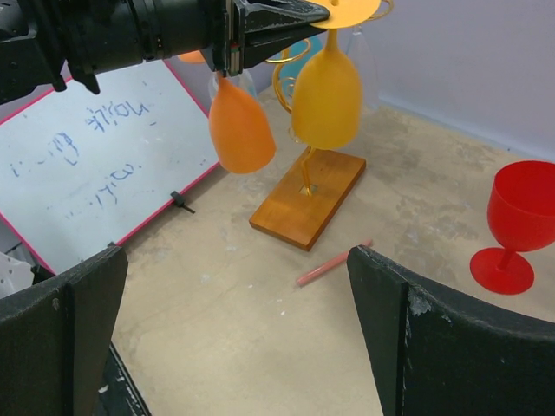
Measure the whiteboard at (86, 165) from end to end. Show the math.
Real size: about 41.0 cm
Opposite edges: (3, 218), (192, 99)
Size in the image = sqrt((192 - 3)^2 + (218 - 99)^2) = 223 px
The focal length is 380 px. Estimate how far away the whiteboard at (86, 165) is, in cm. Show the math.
Depth = focal length * real size / size in the image = 380 * 41.0 / 223 = 69.9 cm
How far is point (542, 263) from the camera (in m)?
0.506
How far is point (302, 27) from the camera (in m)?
0.315
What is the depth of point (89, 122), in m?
0.697
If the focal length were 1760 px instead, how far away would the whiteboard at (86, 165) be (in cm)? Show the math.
Depth = focal length * real size / size in the image = 1760 * 41.0 / 223 = 323.6 cm
